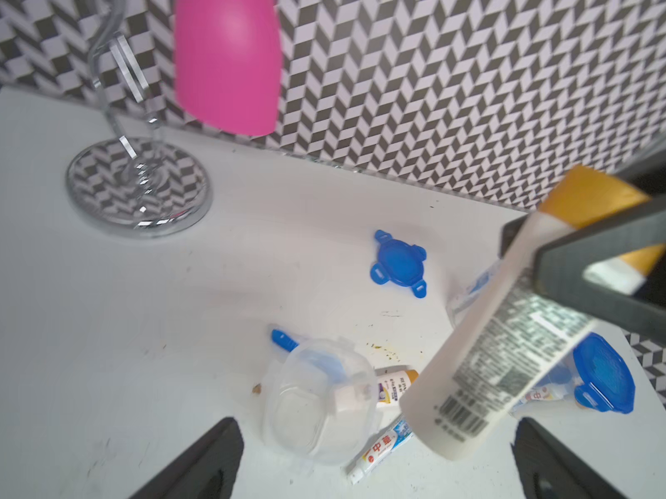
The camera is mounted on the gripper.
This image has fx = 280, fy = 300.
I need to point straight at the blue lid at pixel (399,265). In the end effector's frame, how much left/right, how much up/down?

2.4 in to the right, 4.9 in down.

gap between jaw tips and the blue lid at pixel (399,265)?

Roughly 15.2 in.

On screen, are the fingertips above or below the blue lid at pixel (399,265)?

Below.

